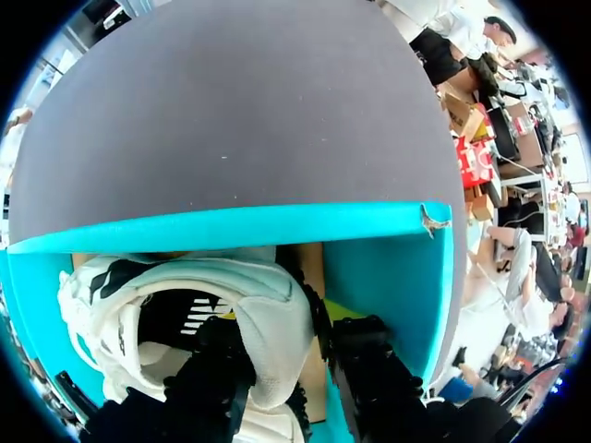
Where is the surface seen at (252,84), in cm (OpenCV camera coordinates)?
(-4.7, -16.1, 17.6)

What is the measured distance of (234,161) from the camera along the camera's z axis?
6.85 inches

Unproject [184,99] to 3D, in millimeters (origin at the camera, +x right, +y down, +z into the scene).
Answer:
(-128, -148, 166)

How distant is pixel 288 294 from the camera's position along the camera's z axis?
8.7 cm

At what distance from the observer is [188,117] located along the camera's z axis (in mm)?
168

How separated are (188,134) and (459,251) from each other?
381 mm

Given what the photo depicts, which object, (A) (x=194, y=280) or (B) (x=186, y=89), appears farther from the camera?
(B) (x=186, y=89)

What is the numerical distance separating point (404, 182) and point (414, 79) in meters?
0.20

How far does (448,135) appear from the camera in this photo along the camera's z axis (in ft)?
0.69

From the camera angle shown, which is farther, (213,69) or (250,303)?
(213,69)

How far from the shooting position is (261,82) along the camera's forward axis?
6.97 inches

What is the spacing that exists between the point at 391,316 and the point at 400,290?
0.01 meters

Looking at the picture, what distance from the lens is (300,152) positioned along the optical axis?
18.2 centimetres

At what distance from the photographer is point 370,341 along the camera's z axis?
0.219ft

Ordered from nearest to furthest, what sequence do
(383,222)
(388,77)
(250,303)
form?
1. (383,222)
2. (250,303)
3. (388,77)

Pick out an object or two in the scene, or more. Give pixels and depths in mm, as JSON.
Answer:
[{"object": "dark insole", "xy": [180, 318], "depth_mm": 116}, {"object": "heel collar", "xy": [278, 305], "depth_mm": 78}]

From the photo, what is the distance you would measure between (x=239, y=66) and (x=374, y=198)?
225 millimetres

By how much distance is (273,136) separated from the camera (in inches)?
7.03
